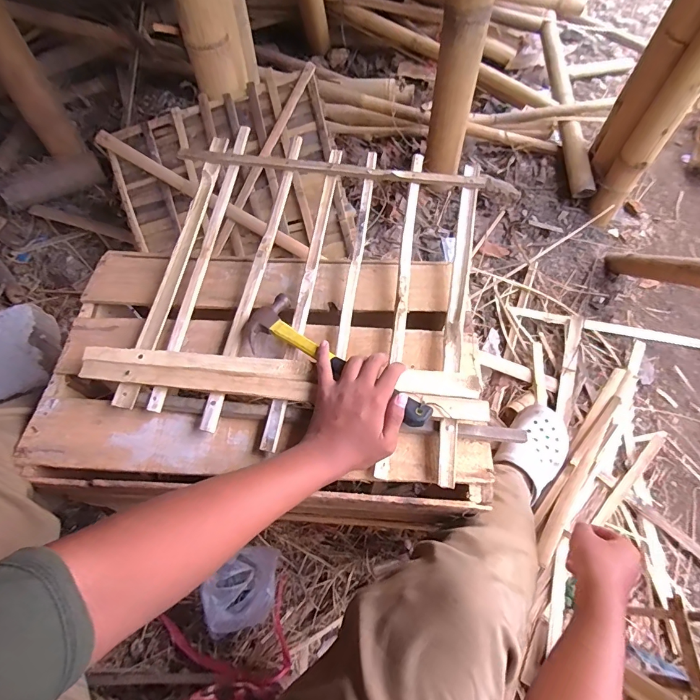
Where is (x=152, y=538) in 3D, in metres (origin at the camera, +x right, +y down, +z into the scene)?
(-0.153, 0.146, 0.313)

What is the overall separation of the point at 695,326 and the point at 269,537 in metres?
1.135

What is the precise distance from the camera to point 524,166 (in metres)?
1.255

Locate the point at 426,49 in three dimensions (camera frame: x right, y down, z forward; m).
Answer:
(0.266, -1.041, 1.399)

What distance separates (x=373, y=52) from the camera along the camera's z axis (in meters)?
1.531

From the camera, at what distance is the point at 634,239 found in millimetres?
1172

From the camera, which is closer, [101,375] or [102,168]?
[101,375]

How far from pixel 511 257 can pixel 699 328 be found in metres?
0.493

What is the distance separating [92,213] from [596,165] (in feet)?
4.623

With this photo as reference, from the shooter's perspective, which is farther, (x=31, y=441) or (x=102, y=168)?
(x=102, y=168)

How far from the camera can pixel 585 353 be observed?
97.2cm

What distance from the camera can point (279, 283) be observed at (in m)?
0.632

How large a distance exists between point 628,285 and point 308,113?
921 mm

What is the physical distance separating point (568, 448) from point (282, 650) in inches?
24.95

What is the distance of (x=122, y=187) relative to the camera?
966 millimetres

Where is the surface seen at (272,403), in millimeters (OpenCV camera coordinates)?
(-99, 68, 515)

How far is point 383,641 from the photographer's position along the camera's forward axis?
1.135ft

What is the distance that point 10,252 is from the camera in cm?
105.1

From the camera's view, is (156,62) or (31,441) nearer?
(31,441)

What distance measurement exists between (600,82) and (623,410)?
57.48 inches

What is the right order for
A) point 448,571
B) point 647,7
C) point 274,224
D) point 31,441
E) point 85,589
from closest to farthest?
point 85,589
point 448,571
point 31,441
point 274,224
point 647,7

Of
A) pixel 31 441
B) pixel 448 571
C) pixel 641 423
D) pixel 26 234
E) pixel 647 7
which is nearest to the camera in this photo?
pixel 448 571

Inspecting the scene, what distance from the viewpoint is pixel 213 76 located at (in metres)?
0.885
